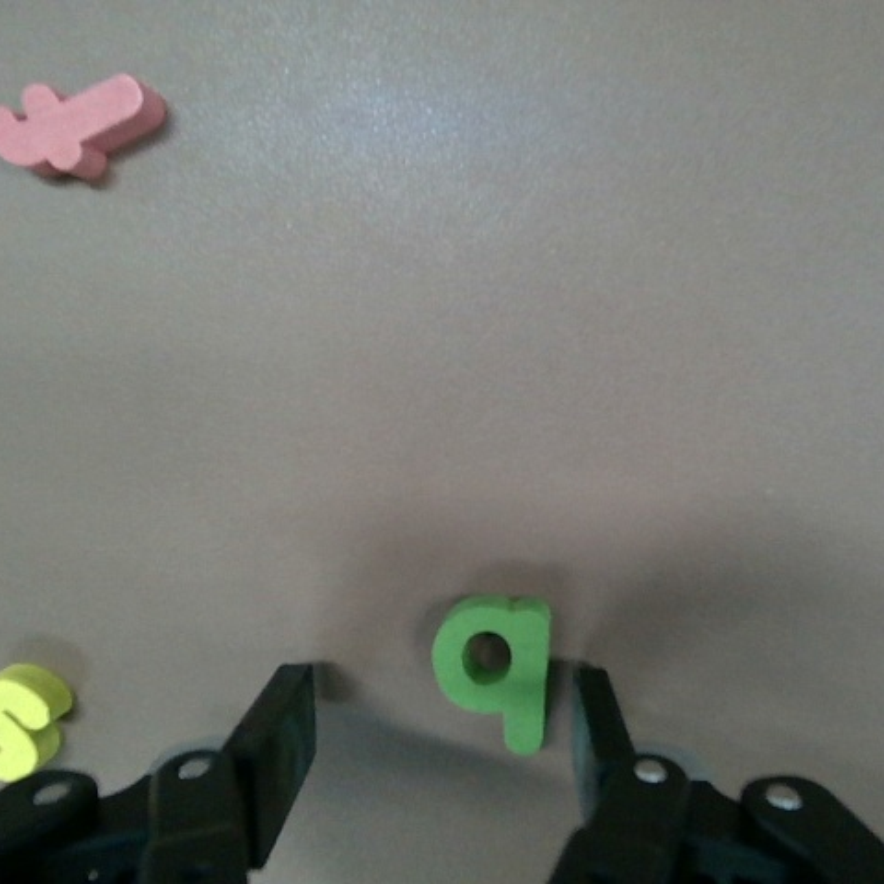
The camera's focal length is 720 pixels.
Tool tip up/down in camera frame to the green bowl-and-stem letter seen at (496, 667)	Up.
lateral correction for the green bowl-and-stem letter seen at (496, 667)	Right.
